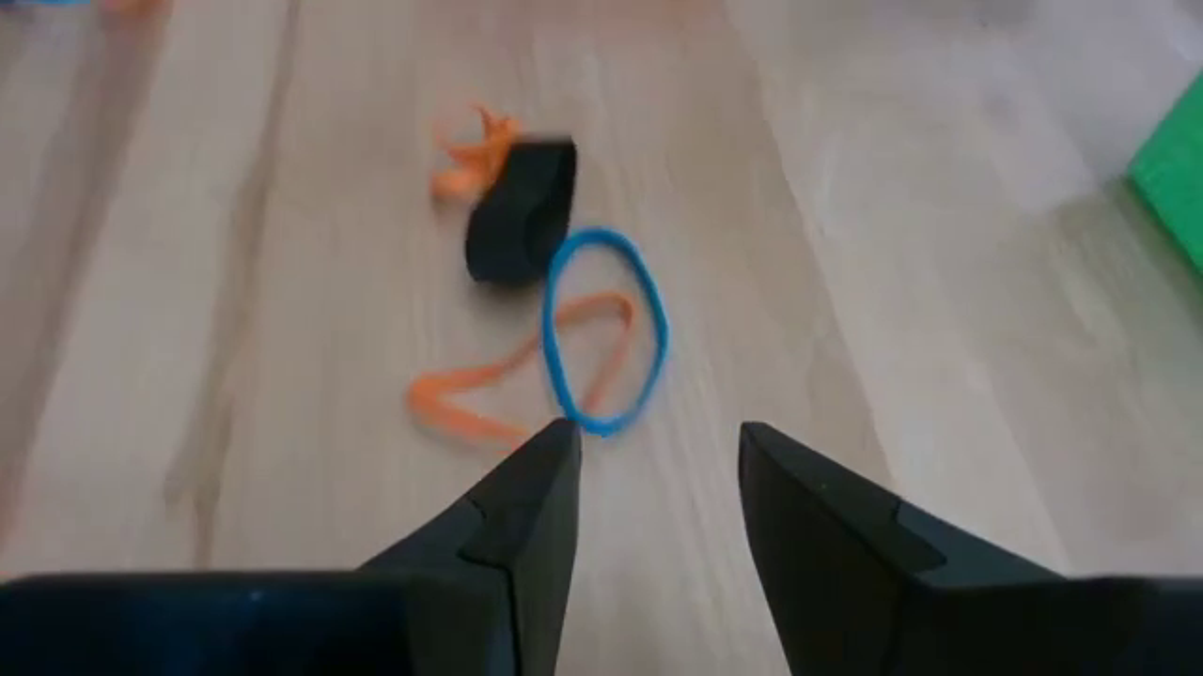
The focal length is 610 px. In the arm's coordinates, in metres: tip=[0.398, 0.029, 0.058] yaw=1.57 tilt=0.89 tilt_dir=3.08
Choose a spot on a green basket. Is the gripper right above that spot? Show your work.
Green basket: pixel (1168, 166)
Where the gripper would land: (626, 531)
Error right in the picture ≈ 0.216 m
Error up in the picture ≈ 0.143 m
Picture right, in the arm's axes = (cos(yaw), sin(yaw)) = (cos(1.57), sin(1.57)) = (0.001, 1.000)
Picture up, in the arm's axes = (-sin(yaw), cos(yaw)) = (-1.000, 0.001)
Move = error right · picture right + error up · picture up = 0.216 · (0.001, 1.000) + 0.143 · (-1.000, 0.001) = (-0.143, 0.216) m
Goal = tip + move = (0.398, 0.029) + (-0.143, 0.216) = (0.255, 0.245) m
Distance to move = √((-0.143)² + 0.216²) = 0.259 m
Lined up (within 0.02 m)? 0.259 ≥ 0.02, so no
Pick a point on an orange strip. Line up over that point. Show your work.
Orange strip: pixel (478, 429)
Where the gripper would land: (626, 531)
Error right in the picture ≈ -0.043 m
Error up in the picture ≈ 0.026 m
Picture right, in the arm's axes = (cos(yaw), sin(yaw)) = (cos(1.57), sin(1.57)) = (0.001, 1.000)
Picture up, in the arm's axes = (-sin(yaw), cos(yaw)) = (-1.000, 0.001)
Move = error right · picture right + error up · picture up = -0.043 · (0.001, 1.000) + 0.026 · (-1.000, 0.001) = (-0.026, -0.043) m
Goal = tip + move = (0.398, 0.029) + (-0.026, -0.043) = (0.372, -0.014) m
Distance to move = √((-0.026)² + (-0.043)²) = 0.050 m
Lined up already (within 0.02 m)? 0.050 ≥ 0.02, so no
